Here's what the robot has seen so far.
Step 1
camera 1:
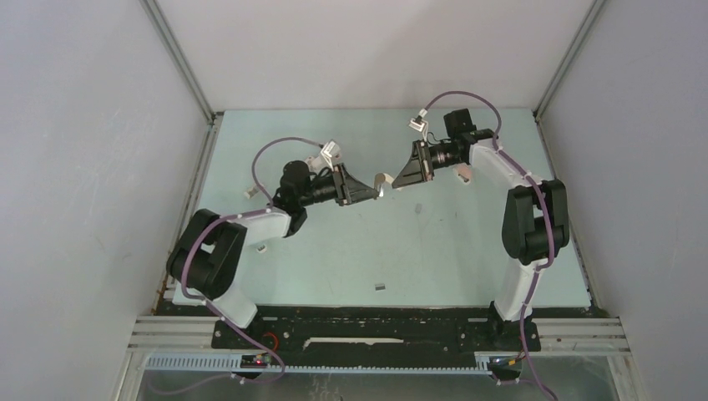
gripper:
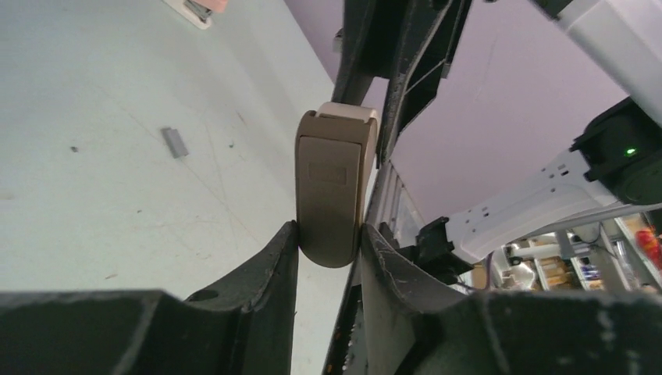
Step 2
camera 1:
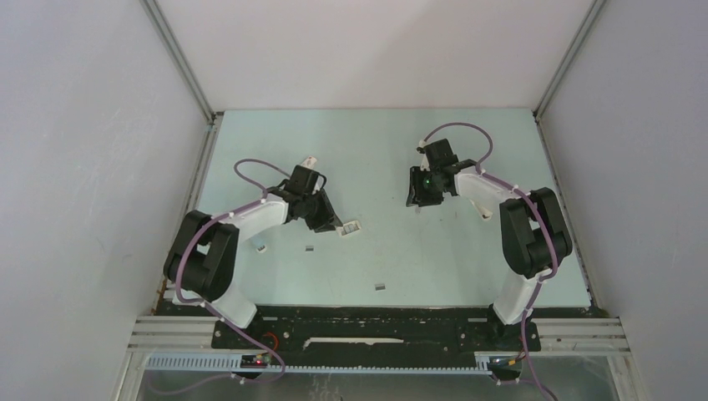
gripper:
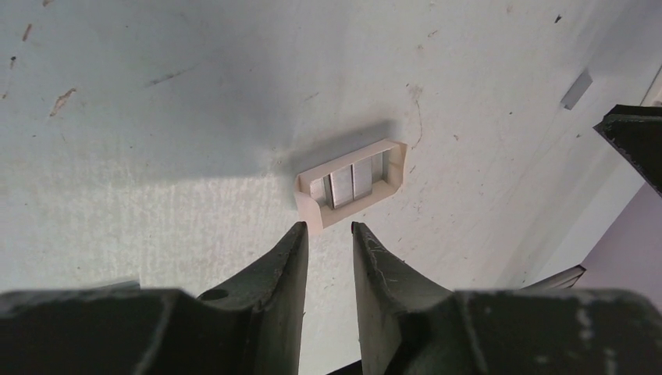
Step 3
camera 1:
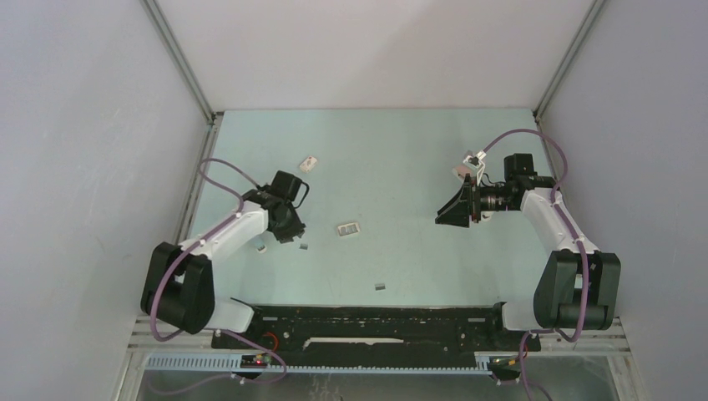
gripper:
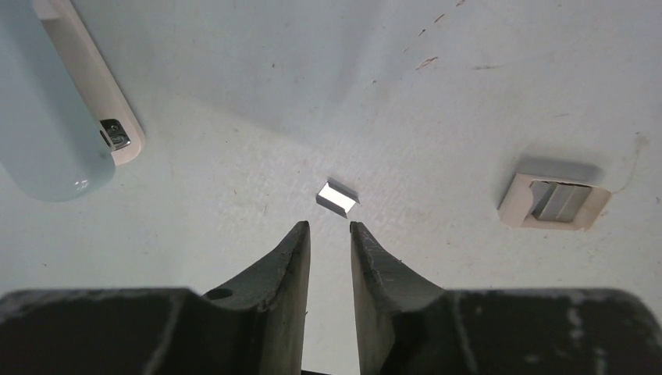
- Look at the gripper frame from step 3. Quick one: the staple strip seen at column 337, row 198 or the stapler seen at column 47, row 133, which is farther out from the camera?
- The staple strip, I'd say.
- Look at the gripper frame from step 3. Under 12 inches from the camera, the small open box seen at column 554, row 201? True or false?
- True.
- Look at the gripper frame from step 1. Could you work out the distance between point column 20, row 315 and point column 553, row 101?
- Looks like 31.5 inches.
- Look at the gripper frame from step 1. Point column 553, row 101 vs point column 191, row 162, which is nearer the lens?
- It looks like point column 191, row 162 is nearer.
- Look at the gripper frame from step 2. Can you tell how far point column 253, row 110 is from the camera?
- Somewhere near 5.5 inches.
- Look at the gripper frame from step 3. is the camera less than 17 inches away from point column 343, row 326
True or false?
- True.
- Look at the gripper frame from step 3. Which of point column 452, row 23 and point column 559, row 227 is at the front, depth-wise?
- Point column 452, row 23 is nearer the lens.
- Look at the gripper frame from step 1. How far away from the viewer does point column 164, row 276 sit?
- Close to 10.4 inches.
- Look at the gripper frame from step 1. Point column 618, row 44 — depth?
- Around 10.1 inches.
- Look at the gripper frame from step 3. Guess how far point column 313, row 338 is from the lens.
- Somewhere near 10.2 inches.
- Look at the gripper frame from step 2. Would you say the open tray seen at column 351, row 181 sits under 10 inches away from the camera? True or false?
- True.
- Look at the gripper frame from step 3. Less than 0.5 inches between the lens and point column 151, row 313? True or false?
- False.
